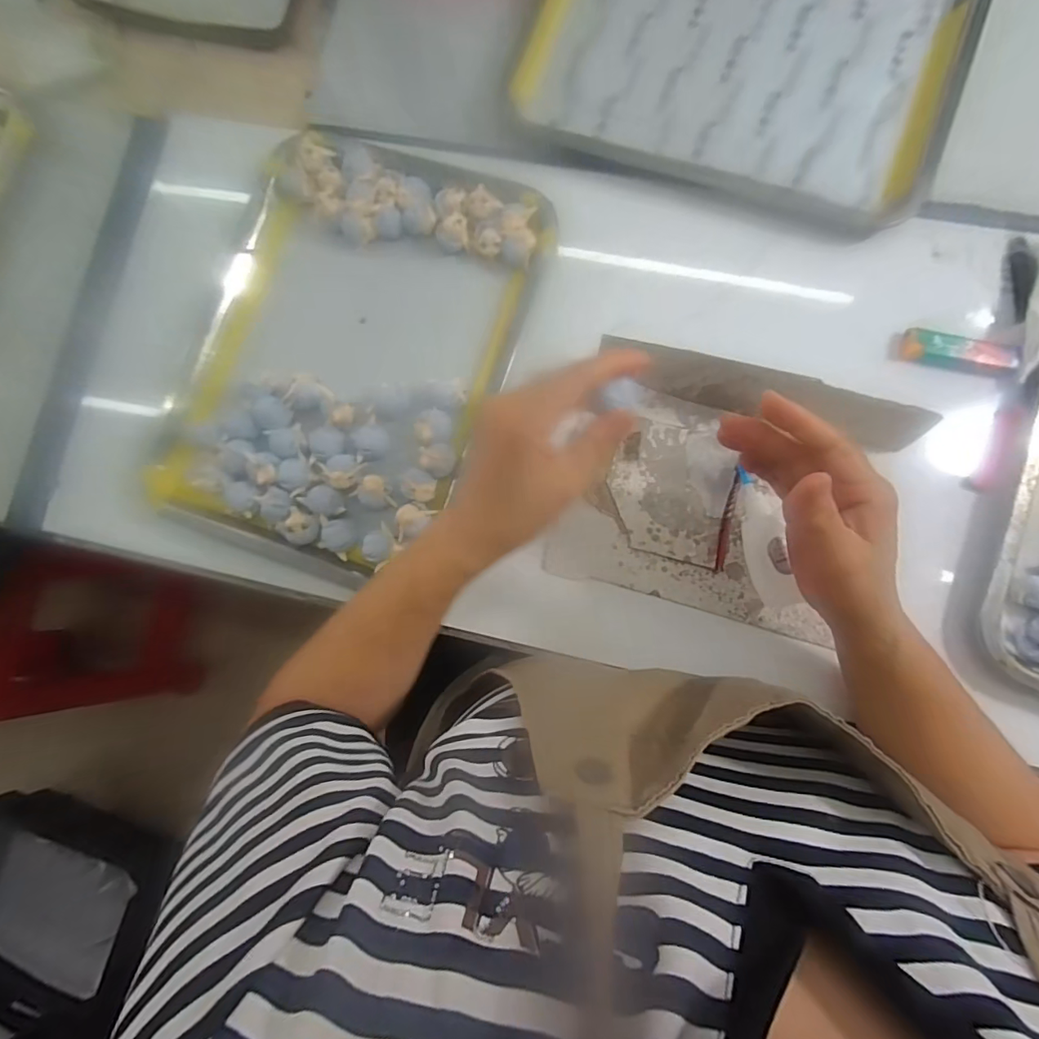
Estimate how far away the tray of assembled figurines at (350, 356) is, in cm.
38.9
